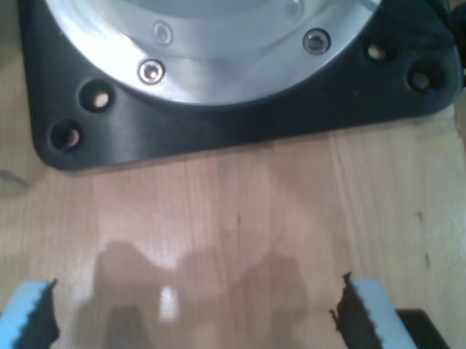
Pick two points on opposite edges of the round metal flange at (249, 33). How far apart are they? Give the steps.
Physical span ≈ 9.3 cm
Opposite edges: (64, 33), (358, 33)
Apparent span = 358 - 64 = 294 px
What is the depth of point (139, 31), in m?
0.125
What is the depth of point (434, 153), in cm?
16.4
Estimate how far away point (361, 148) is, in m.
0.166
